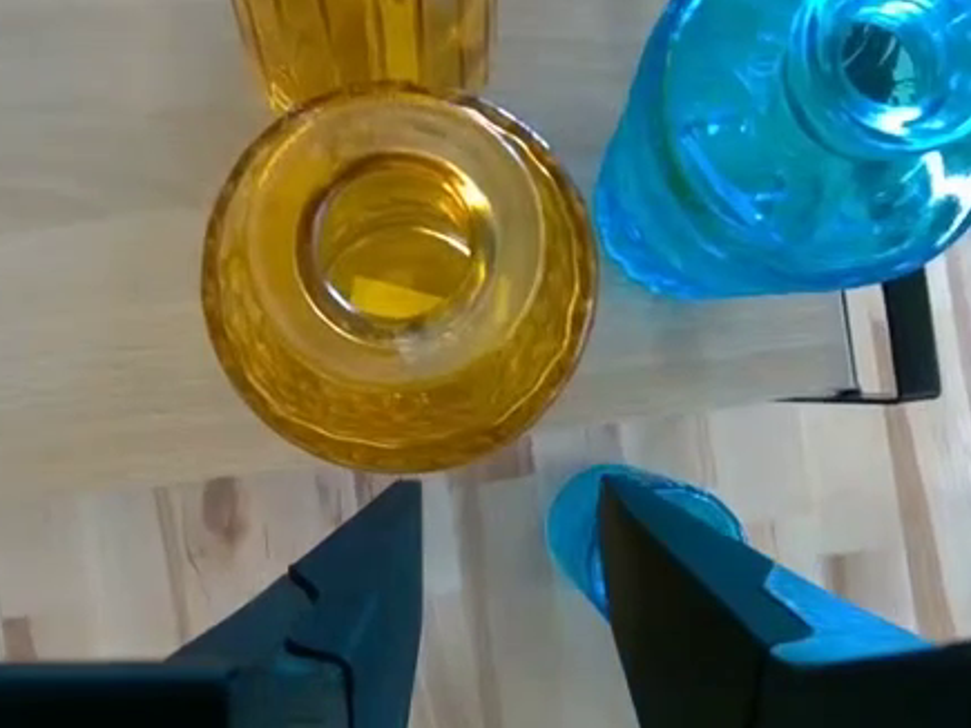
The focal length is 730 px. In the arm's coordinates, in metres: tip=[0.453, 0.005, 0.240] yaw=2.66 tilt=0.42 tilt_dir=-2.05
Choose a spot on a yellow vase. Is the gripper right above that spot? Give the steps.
Yellow vase: at (398, 251)
Spot straight below the gripper: (481, 471)
Gap right in the image ≈ -0.017 m
Gap up in the image ≈ 0.039 m
Image right, in the arm's axes = (cos(yaw), sin(yaw)) = (cos(2.66), sin(2.66)) = (-0.886, 0.463)
Image up, in the arm's axes = (-sin(yaw), cos(yaw)) = (-0.463, -0.886)
Move = gap right × image right + gap up × image up = -0.017 × (-0.886, 0.463) + 0.039 × (-0.463, -0.886) = (-0.003, -0.042) m
New position = tip + move = (0.453, 0.005) + (-0.003, -0.042) = (0.450, -0.037) m
Distance to move = √((-0.003)² + (-0.042)²) = 0.042 m
Lined up (within 0.02 m)? 0.042 ≥ 0.02, so no
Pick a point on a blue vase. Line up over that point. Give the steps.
Blue vase: at (804, 157)
Spot straight below the gripper: (481, 471)
Gap right in the image ≈ 0.051 m
Gap up in the image ≈ 0.058 m
Image right, in the arm's axes = (cos(yaw), sin(yaw)) = (cos(2.66), sin(2.66)) = (-0.886, 0.463)
Image up, in the arm's axes = (-sin(yaw), cos(yaw)) = (-0.463, -0.886)
Move = gap right × image right + gap up × image up = 0.051 × (-0.886, 0.463) + 0.058 × (-0.463, -0.886) = (-0.072, -0.028) m
New position = tip + move = (0.453, 0.005) + (-0.072, -0.028) = (0.381, -0.023) m
Distance to move = √((-0.072)² + (-0.028)²) = 0.077 m
Lined up to begin with (within 0.02 m)? 0.077 ≥ 0.02, so no
